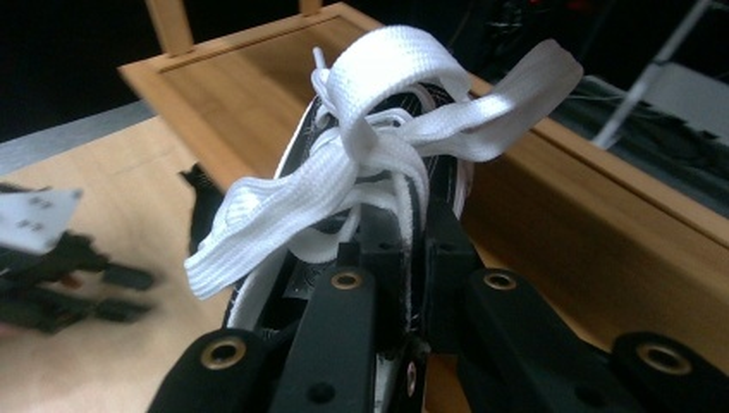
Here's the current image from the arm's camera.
the spot at (716,202) depth from viewpoint	1.40 m
the spot at (478,331) depth value	0.07 m
the spot at (630,67) depth value	1.62 m
camera-to-spot at (676,19) distance	1.44 m
the spot at (57,143) depth from viewpoint	1.25 m
the spot at (683,110) range from camera	1.28 m
the spot at (690,21) depth from viewpoint	1.18 m
